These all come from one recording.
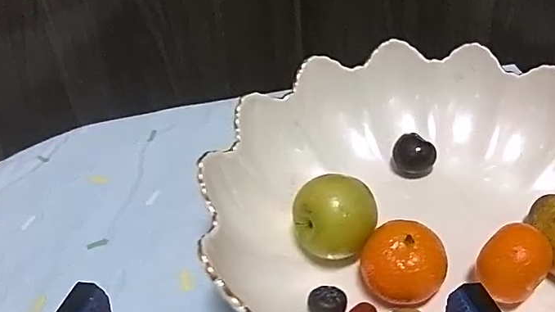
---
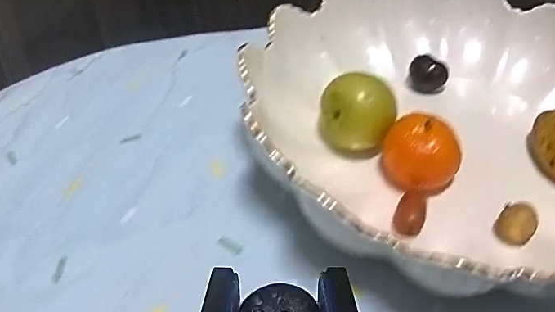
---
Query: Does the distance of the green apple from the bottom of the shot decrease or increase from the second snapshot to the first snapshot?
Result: Decrease.
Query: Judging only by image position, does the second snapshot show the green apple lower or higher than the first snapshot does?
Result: Higher.
